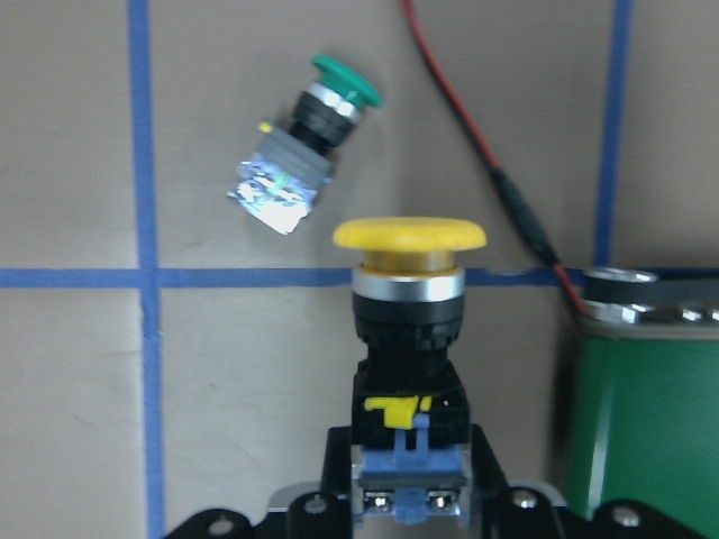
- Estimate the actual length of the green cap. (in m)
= 0.035
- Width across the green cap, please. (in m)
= 0.012
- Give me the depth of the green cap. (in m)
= 0.231
